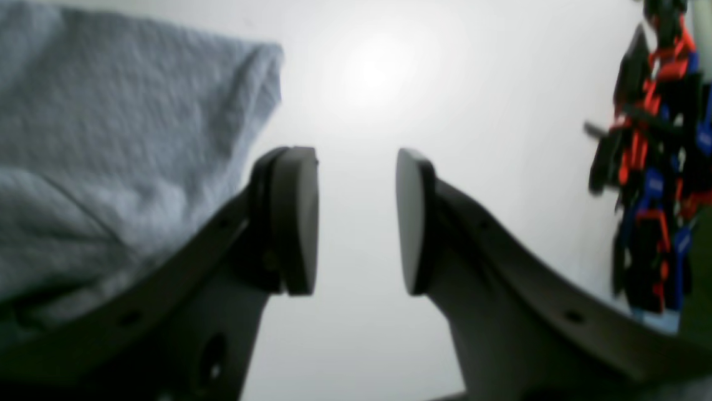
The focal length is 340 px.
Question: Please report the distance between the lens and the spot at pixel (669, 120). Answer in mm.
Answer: 496 mm from the camera.

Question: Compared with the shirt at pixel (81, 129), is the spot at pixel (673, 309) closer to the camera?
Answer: no

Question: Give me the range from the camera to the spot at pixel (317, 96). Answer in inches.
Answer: I'd estimate 9.4 in.

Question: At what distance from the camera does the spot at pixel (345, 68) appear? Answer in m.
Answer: Its depth is about 0.251 m.

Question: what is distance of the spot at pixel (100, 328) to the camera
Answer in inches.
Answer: Roughly 2.1 in.

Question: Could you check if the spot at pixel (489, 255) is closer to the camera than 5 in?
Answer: yes

